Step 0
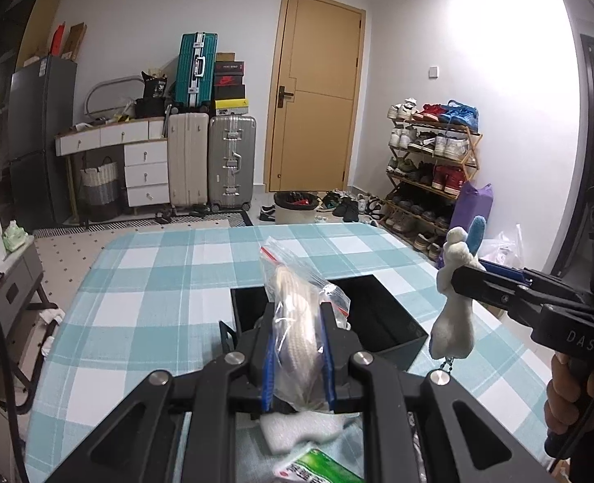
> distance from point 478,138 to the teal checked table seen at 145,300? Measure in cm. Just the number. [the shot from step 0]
176.8
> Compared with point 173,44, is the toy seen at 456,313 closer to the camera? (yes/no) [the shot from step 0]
yes
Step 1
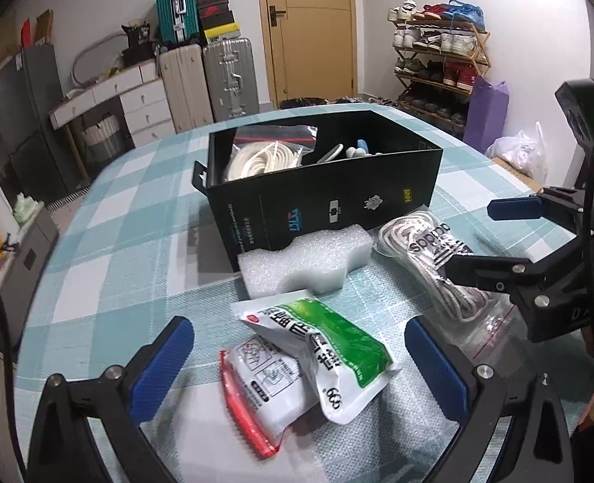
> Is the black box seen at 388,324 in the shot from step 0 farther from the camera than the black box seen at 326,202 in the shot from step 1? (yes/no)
yes
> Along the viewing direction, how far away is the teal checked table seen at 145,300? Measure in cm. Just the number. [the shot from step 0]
31.9
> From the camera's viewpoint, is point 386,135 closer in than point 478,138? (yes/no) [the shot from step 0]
no
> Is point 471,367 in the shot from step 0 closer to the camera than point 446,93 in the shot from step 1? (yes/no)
yes
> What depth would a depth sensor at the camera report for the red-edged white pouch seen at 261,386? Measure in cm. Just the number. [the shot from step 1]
10.1
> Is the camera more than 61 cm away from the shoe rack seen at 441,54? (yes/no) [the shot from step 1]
yes
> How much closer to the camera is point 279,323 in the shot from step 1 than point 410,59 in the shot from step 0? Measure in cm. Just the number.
149.4
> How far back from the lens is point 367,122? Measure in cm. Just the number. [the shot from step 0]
234.8
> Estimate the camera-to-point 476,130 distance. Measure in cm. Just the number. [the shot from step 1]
101.8
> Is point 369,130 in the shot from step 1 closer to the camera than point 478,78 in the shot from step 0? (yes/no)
yes
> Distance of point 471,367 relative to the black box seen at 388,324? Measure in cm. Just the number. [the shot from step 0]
14.8
